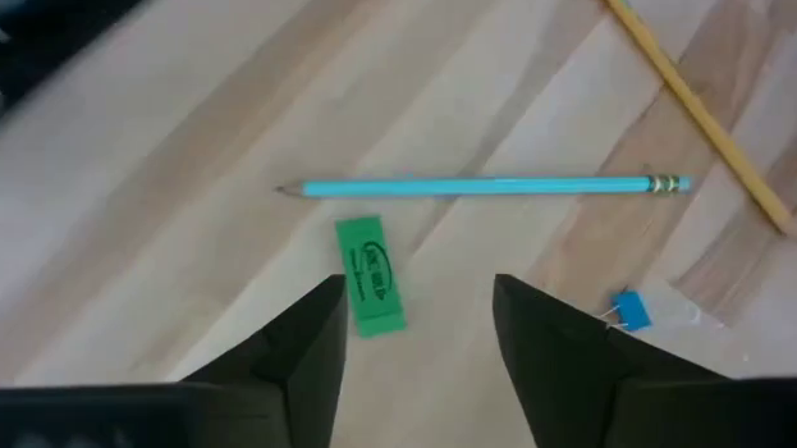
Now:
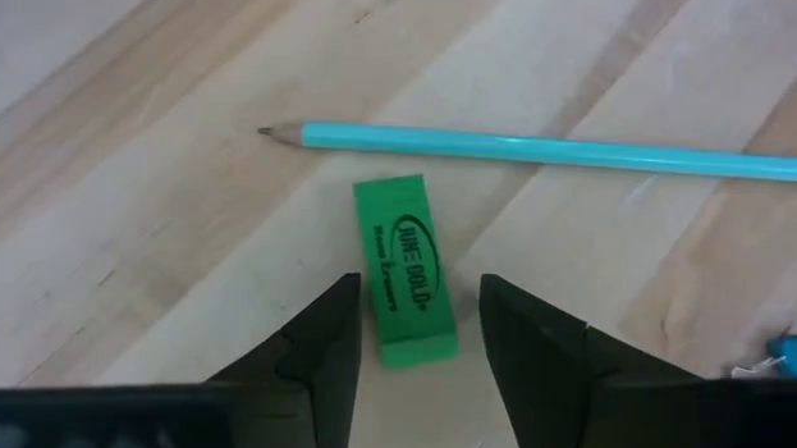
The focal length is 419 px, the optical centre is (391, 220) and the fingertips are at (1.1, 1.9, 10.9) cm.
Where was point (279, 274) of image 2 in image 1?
[293, 280]
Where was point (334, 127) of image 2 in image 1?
[323, 184]
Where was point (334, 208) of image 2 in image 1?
[325, 237]
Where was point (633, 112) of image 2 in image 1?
[522, 152]
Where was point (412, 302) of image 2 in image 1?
[375, 295]
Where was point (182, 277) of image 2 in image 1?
[234, 286]
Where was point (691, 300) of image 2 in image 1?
[562, 274]
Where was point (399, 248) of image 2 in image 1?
[365, 262]
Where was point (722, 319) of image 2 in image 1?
[582, 285]
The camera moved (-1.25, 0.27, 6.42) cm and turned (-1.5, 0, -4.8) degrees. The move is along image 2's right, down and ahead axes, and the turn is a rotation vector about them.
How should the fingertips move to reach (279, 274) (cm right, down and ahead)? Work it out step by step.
Same point in image 1: (293, 280)
Lens distortion: small
With the camera's turn undone = (293, 280) rotated by (1.5, 0, 4.8) degrees = (289, 260)
Disparity in y = 260 - 274 = -14 px
Pixels from centre = 260 - 220 = 40 px
Depth = (focal length × move down - pixels from centre × move ahead) / disparity = (419 × 0.27 - 40 × 6.42) / (-14) = (113.13 - 256.8) / (-14) = -143.67 / (-14) = 10.3 cm
Right of the camera = (x - centre x) × depth / focal length = (279 - 391) × 10.3 / 419 = -2.8 cm
Down from the camera = (y - centre y) × depth / focal length = (274 - 220) × 10.3 / 419 = 1.3 cm
From the fingertips = (right, down, depth) - fingertips = (-2.8, 1.3, 10.3) - (1.1, 1.9, 10.9) = (-3.9, -0.6, -0.6) cm
If I closed now, would that point be between the fingertips? maybe
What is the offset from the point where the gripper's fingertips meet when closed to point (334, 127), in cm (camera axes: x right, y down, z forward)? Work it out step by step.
Same point in image 1: (323, 184)
Lens distortion: small
With the camera's turn undone = (323, 184) rotated by (1.5, 0, 4.8) degrees = (327, 167)
Disparity in y = 167 - 127 = 40 px
Pixels from centre = 167 - 220 = -53 px
Depth = (focal length × move down - pixels from centre × move ahead) / disparity = (419 × 0.27 - (-53) × 6.42) / 40 = (113.13 - (-340.26)) / 40 = 453.39 / 40 = 11.3 cm
Right of the camera = (x - centre x) × depth / focal length = (334 - 391) × 11.3 / 419 = -1.5 cm
Down from the camera = (y - centre y) × depth / focal length = (127 - 220) × 11.3 / 419 = -2.5 cm
From the fingertips = (right, down, depth) - fingertips = (-1.5, -2.5, 11.3) - (1.1, 1.9, 10.9) = (-2.6, -4.4, 0.4) cm
If I closed now, would that point be between the fingertips? no
